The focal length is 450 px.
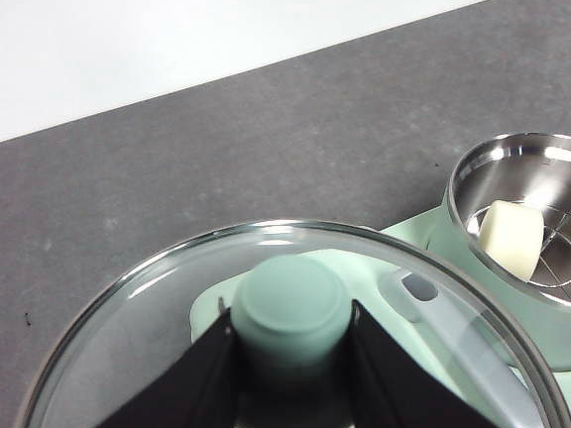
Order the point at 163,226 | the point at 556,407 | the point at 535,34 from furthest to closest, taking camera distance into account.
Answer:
the point at 535,34, the point at 163,226, the point at 556,407

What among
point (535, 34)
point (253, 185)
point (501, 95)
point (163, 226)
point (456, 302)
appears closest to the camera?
point (456, 302)

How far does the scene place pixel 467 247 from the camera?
297mm

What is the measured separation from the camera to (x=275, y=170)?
531 millimetres

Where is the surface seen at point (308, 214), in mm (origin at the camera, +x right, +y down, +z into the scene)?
(25, 1, 487)

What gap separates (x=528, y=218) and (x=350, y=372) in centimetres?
28.0

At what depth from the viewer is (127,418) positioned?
0.241 ft

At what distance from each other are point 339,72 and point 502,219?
0.398 m

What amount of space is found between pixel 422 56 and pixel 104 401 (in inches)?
26.00

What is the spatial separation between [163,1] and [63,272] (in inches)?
13.06

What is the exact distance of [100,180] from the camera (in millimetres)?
526

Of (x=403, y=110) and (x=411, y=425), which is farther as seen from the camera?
(x=403, y=110)

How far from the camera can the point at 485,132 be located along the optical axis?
565mm

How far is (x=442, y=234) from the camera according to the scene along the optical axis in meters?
0.336

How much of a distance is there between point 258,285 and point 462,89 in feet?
1.976

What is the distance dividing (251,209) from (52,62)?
11.53 inches

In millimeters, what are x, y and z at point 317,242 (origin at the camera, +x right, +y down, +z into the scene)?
(13, 12, 185)

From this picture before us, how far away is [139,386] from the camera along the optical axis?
155 millimetres

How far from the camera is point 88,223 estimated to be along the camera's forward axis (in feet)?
1.595

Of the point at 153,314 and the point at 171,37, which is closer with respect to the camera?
the point at 153,314

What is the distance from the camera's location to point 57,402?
0.141m

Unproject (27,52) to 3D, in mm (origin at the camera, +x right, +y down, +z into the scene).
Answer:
(-289, -182, 509)

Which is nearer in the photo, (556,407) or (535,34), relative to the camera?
(556,407)
